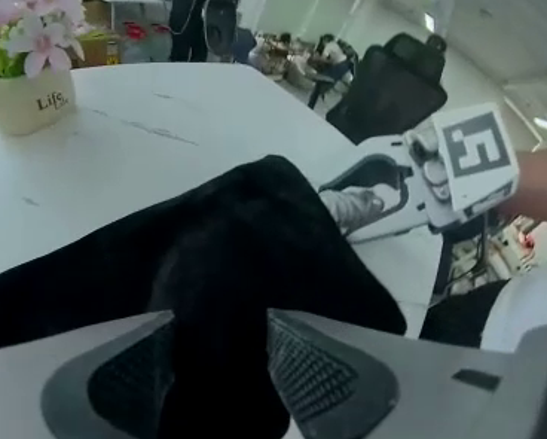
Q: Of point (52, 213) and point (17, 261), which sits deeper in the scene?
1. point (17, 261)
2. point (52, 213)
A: 2
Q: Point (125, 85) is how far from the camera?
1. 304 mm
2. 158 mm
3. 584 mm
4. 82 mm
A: 1
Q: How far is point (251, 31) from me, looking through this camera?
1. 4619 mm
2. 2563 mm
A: 2
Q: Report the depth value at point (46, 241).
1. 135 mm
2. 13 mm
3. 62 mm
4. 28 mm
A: 1
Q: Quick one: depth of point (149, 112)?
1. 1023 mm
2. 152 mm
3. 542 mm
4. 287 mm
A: 4
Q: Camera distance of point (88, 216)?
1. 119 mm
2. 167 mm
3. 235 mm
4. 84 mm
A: 2
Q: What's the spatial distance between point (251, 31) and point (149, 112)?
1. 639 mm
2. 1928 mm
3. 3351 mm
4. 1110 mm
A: 3
